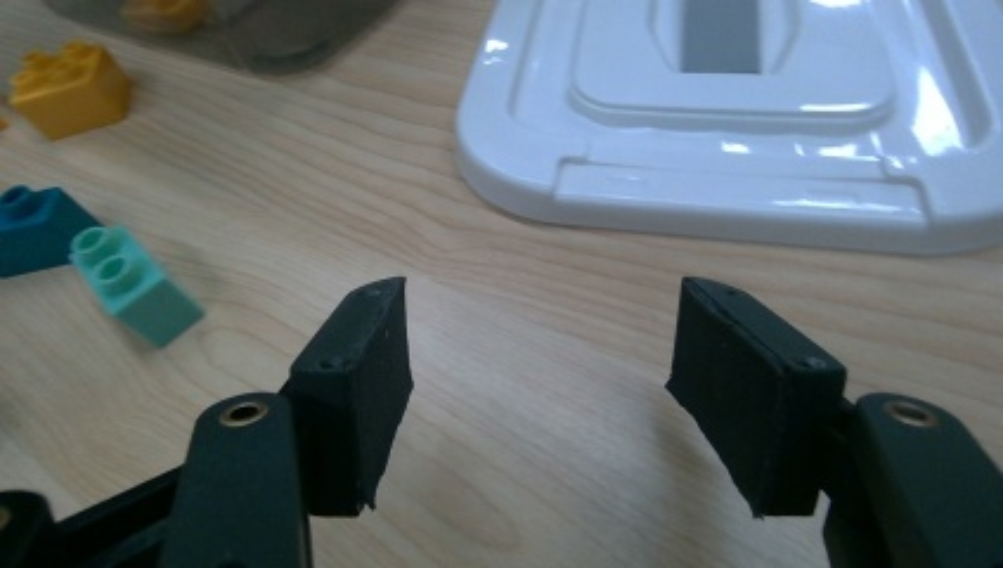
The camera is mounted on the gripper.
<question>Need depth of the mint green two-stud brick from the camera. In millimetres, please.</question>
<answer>133</answer>
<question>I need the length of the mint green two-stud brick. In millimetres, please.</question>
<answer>40</answer>
